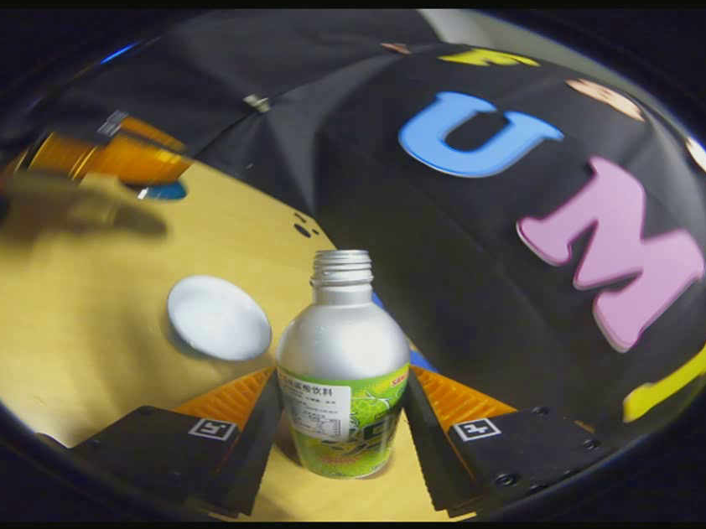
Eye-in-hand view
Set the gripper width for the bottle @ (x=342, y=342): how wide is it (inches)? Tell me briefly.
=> The width across the bottle @ (x=342, y=342) works out to 2.4 in.
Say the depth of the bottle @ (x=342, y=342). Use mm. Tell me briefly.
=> Looking through the camera, the bottle @ (x=342, y=342) is about 111 mm away.
